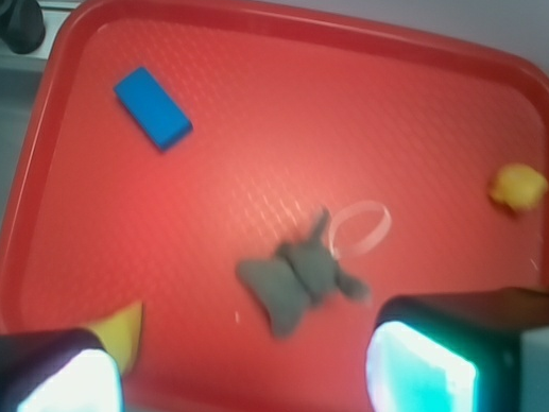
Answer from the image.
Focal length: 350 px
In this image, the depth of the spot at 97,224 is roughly 243 mm.
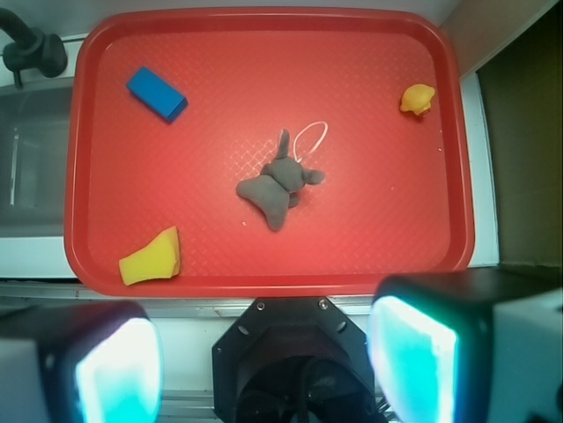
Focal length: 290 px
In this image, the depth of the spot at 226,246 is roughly 288 mm.
